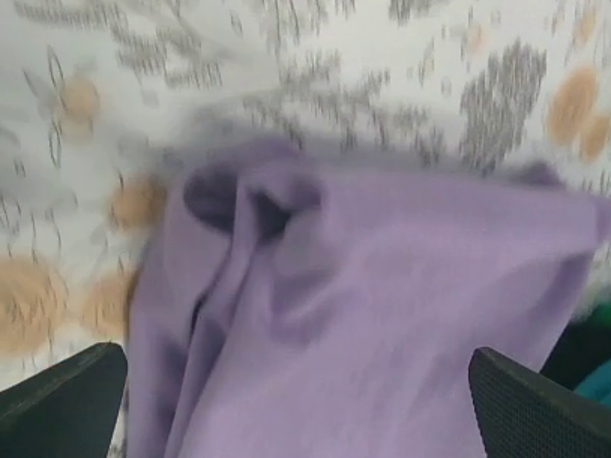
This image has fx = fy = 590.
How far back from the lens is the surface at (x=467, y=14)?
24.6 cm

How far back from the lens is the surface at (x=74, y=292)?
19.6 cm

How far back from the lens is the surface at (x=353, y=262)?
17.8 cm

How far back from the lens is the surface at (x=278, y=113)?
21.4 cm

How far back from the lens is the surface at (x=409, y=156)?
26.3 cm

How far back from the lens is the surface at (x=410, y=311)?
23.6 cm

